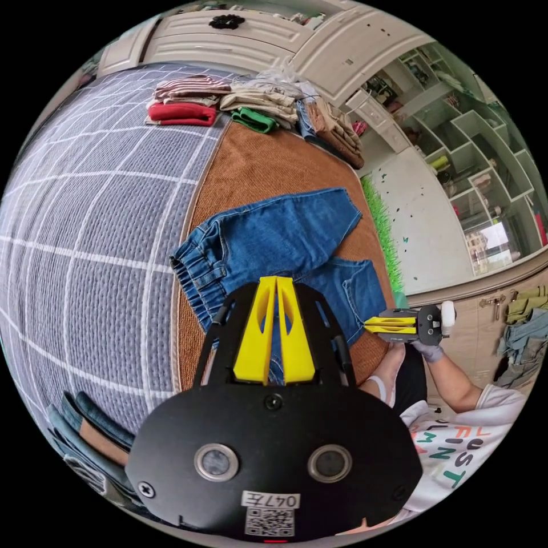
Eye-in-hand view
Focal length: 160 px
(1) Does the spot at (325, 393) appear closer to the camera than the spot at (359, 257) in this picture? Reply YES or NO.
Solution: YES
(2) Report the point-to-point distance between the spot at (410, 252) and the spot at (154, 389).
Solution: 196 cm
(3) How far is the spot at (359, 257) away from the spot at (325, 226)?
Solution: 19 cm
